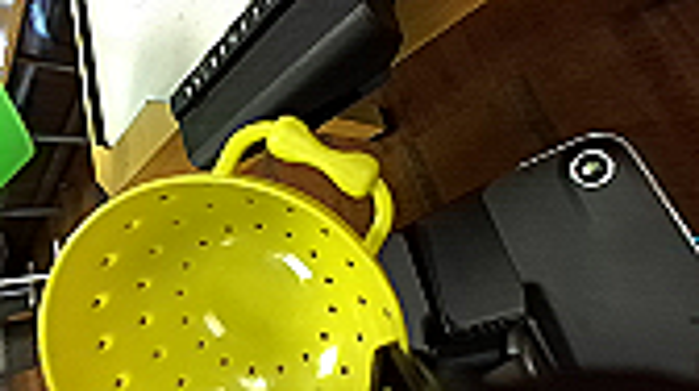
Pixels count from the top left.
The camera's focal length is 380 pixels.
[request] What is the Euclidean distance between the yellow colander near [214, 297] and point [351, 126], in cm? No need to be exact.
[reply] About 83 cm
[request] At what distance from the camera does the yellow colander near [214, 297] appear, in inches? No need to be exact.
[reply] About 7 in
